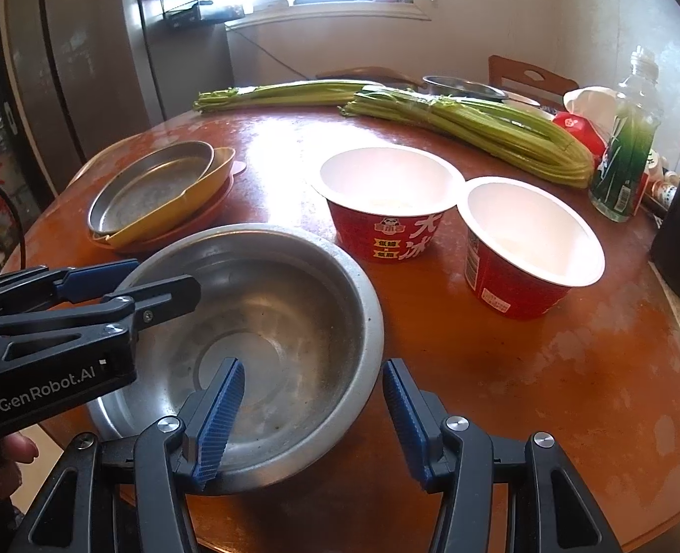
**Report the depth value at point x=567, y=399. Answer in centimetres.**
It's 13.4 cm away.

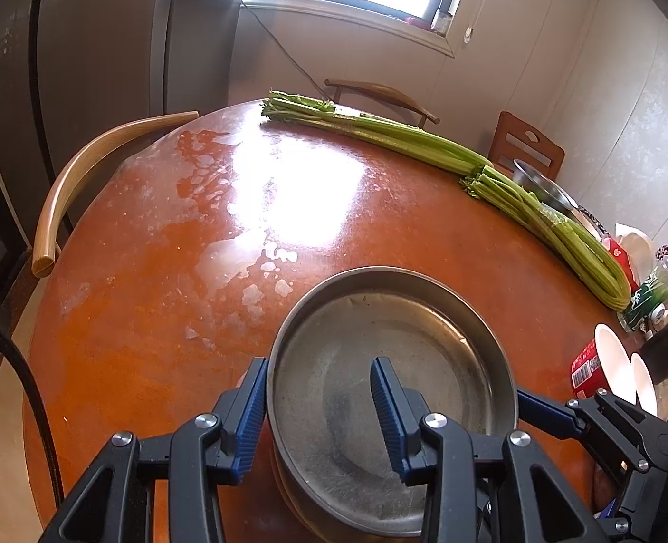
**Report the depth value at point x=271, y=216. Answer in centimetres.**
It's 26.0 cm away.

